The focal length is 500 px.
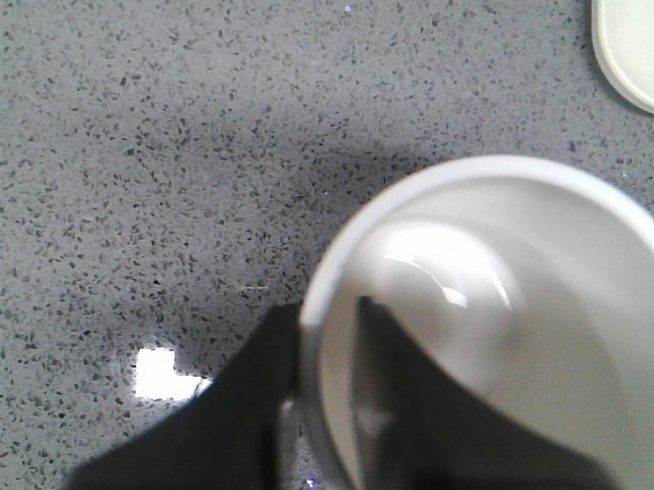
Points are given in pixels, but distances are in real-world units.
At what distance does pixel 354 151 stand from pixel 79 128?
10.6 centimetres

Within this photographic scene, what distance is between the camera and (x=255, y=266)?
0.633ft

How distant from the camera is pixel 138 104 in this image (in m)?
0.196

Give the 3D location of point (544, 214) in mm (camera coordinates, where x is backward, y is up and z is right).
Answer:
(-135, 2, 58)

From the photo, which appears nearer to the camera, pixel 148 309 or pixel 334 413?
pixel 334 413

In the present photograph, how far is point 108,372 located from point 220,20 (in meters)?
0.142

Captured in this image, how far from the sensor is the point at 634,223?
0.119 m

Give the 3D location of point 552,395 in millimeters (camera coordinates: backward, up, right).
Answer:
(-153, -52, 68)

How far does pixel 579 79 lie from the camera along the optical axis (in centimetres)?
20.8

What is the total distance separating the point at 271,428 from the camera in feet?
0.243

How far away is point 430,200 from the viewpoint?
145 mm

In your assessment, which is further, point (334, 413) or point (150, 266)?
point (150, 266)

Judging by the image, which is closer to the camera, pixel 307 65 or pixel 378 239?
pixel 378 239

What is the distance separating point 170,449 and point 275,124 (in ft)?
0.499

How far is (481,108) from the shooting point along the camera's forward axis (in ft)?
0.672

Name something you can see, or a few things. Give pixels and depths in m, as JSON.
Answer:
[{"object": "white mug", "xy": [491, 306], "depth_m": 0.173}]

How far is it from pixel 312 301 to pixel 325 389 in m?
0.027

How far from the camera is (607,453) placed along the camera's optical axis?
13.1 centimetres
